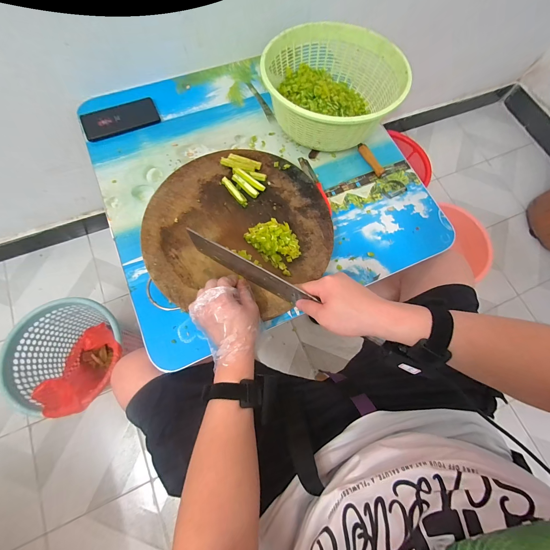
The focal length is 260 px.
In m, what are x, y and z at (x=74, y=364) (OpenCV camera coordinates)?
(-0.625, 0.279, 0.807)

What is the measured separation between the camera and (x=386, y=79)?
559mm

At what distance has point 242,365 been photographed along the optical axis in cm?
36.1

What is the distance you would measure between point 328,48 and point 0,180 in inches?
39.54

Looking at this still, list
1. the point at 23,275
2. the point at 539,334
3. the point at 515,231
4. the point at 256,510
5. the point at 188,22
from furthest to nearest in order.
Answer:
the point at 515,231, the point at 23,275, the point at 188,22, the point at 256,510, the point at 539,334

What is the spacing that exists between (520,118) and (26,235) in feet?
6.844

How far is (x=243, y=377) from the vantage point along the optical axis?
0.356m

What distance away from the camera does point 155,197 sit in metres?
0.484

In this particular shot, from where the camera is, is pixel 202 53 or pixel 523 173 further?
pixel 523 173

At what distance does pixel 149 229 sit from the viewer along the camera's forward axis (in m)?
0.464

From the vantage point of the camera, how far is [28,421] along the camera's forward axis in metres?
0.812

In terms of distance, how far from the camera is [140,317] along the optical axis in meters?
0.459

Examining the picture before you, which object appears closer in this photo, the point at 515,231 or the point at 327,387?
the point at 327,387

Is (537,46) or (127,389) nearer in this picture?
(127,389)

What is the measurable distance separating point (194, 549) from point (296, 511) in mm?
125

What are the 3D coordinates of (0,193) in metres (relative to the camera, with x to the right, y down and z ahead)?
(-0.856, -0.255, 0.806)

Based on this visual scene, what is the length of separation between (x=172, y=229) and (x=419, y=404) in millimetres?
495

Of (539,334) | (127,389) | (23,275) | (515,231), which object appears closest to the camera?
(539,334)

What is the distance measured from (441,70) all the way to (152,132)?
122.5cm

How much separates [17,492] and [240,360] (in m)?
0.986

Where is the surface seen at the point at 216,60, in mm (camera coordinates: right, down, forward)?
(-147, -534, 643)

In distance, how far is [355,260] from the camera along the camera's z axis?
0.523m

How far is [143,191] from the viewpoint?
0.543 meters
